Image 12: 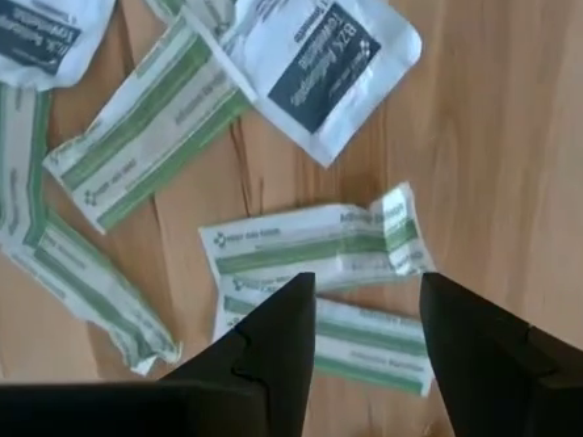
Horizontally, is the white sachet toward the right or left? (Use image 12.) Left.
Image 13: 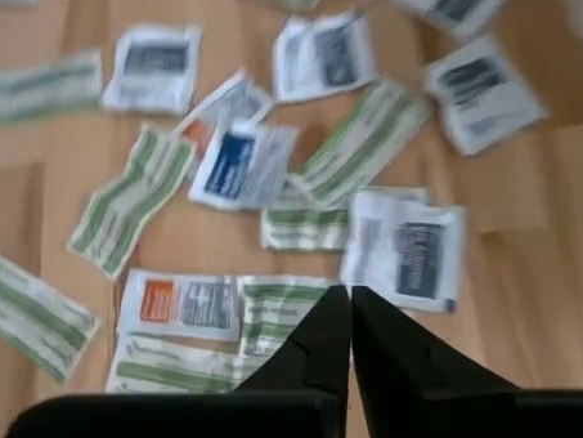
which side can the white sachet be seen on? Left.
